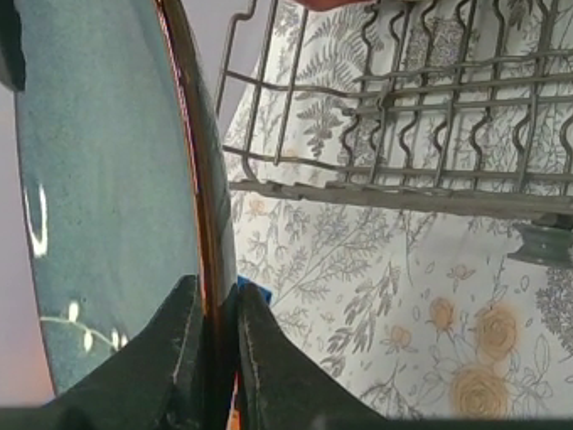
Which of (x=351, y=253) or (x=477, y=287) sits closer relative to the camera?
(x=477, y=287)

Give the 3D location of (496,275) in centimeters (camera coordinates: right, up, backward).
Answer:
(12.2, -3.6, -40.0)

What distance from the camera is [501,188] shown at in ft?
1.330

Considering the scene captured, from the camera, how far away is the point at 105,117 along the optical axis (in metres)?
0.183

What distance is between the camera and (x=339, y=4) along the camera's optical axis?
1.484 feet

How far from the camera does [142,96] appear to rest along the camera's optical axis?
167mm

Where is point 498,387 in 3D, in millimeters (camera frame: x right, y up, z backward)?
(119, -98, -388)

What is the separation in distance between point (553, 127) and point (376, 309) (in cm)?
16.6

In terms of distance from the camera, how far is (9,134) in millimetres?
579

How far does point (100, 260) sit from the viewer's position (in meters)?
0.213

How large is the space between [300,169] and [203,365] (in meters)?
0.451

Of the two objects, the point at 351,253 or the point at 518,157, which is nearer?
the point at 518,157

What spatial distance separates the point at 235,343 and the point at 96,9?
0.320 feet

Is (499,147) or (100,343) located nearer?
(100,343)

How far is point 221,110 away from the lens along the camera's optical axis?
2.180 feet

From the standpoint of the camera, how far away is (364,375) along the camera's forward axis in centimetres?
46.6

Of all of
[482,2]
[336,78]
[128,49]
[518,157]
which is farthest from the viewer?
[336,78]

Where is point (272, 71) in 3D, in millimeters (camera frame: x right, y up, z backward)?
(-14, 134, -619)

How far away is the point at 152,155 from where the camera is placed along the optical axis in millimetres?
173

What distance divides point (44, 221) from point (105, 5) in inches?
3.67

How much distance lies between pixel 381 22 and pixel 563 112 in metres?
0.174

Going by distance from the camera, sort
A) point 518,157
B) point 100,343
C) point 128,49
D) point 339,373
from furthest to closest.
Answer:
point 339,373, point 518,157, point 100,343, point 128,49

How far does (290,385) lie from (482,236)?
1.137 ft
